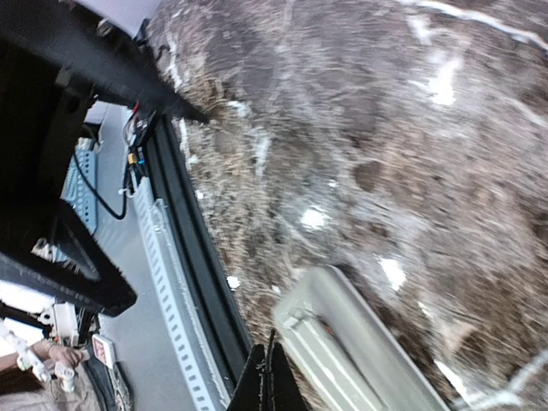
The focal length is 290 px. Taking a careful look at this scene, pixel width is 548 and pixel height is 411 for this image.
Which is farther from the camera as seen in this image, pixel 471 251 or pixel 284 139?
pixel 284 139

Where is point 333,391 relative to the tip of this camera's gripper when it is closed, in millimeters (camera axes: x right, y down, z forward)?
(30, 32, 19)

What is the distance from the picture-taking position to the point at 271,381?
2.71 inches

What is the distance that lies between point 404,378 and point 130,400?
1.573ft

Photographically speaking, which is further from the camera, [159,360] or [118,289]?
[159,360]

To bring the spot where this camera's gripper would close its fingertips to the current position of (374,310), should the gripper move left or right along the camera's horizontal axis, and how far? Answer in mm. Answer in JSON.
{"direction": "right", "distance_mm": 52}

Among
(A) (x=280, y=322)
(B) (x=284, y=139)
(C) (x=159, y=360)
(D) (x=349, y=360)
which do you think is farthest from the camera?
(C) (x=159, y=360)

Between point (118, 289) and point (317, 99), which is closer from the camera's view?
point (118, 289)

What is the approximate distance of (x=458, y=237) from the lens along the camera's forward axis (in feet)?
0.34

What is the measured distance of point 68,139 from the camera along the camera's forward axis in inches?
4.45

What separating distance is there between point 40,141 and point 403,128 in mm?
165

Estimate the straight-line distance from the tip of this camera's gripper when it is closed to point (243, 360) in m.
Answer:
0.12

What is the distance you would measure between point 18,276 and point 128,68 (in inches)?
2.80

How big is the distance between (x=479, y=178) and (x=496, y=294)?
0.05 meters

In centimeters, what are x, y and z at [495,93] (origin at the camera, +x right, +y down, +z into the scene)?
(9.6, -4.7, 9.0)

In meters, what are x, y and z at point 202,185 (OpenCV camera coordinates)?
(-0.054, -0.018, 0.244)

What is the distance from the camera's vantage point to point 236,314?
203mm

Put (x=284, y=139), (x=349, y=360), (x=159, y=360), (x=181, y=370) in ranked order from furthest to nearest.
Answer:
(x=159, y=360) > (x=181, y=370) > (x=284, y=139) > (x=349, y=360)

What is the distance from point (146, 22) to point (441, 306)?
60.1 centimetres

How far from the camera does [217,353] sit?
0.22 m

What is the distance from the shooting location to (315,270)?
136 millimetres

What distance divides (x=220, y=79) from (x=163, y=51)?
18.7 cm

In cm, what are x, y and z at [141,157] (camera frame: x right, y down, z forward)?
(-16.2, -6.3, 35.6)

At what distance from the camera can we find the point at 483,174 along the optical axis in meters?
0.10

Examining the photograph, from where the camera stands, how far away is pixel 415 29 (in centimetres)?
11.6

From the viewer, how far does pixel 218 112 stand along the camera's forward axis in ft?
0.77

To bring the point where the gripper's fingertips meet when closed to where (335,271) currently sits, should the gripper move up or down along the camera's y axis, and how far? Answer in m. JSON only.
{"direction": "up", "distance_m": 0.021}
